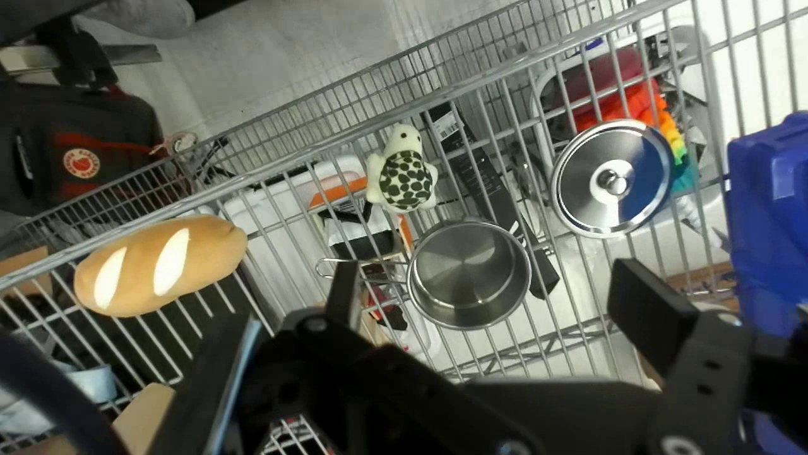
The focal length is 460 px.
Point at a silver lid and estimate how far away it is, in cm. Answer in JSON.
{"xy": [610, 188], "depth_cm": 38.7}
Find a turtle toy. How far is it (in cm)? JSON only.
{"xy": [402, 177], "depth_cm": 33.7}
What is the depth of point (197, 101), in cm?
104.1
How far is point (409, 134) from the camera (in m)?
0.342
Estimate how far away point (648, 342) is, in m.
0.138
